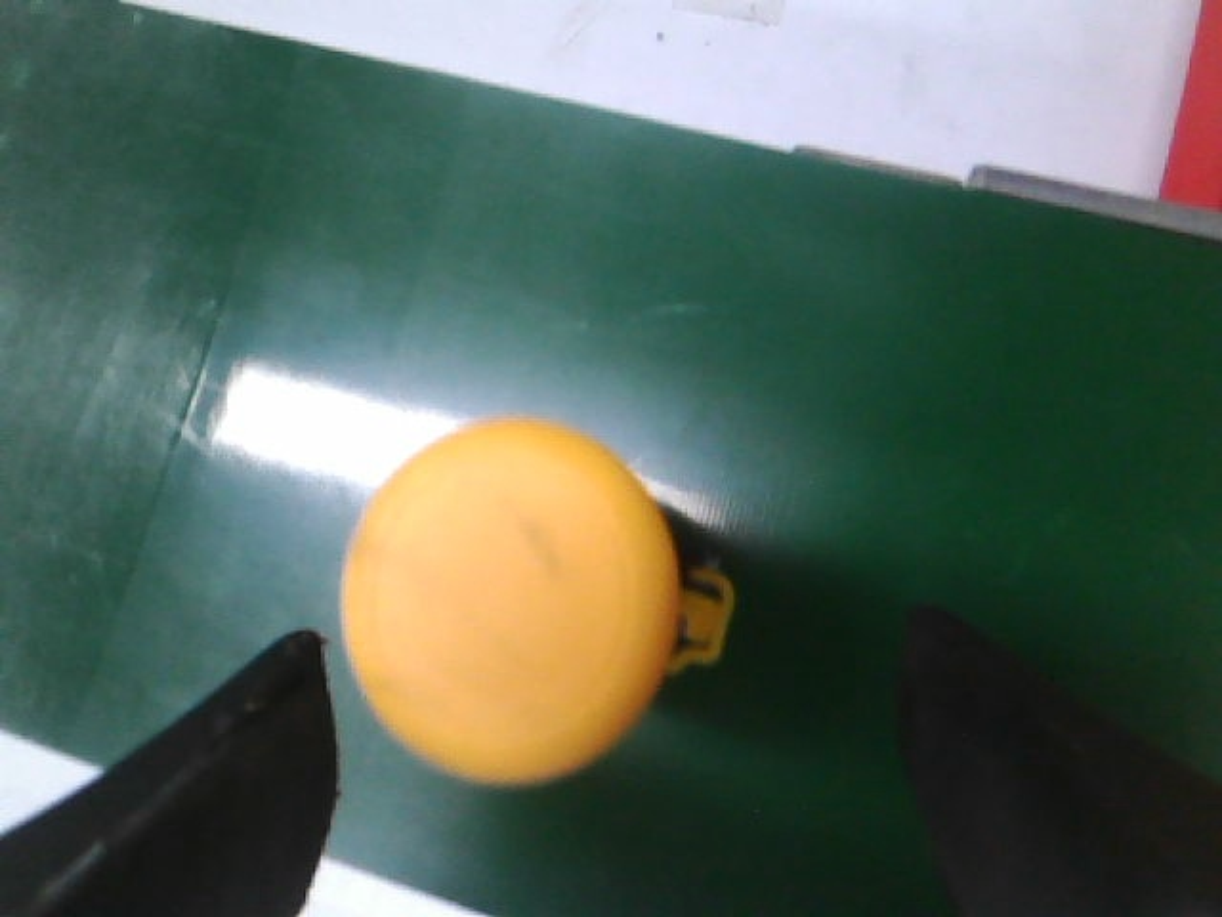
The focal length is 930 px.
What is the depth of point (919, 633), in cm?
10.9
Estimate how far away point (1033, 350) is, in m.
0.168
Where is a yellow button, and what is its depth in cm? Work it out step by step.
Location: (510, 574)
Endpoints: (387, 725), (635, 478)
Size in the image = √((635 - 387)² + (725 - 478)²) = 350 px
Actual size ≈ 4.0 cm
Depth = focal length × actual size / size in the image = 930 × 4.0 / 350 = 10.6 cm
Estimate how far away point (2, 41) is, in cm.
20.4
